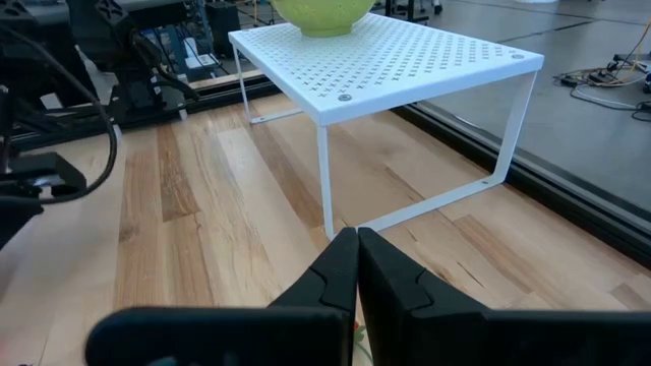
gripper tip distance to the white perforated rack located at [351, 75]: 20.2 cm
